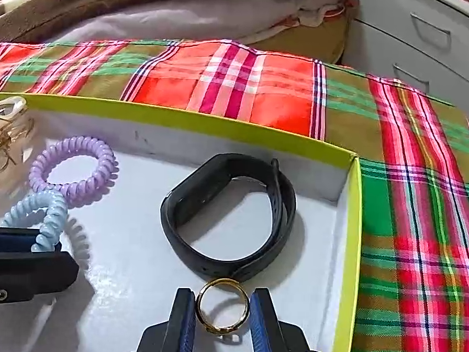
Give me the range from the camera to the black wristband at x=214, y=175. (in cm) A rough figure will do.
That's 15 centimetres.

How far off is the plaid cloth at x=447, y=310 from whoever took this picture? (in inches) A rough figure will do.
I'd estimate 5 inches.

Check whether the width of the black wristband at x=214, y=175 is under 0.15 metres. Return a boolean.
True

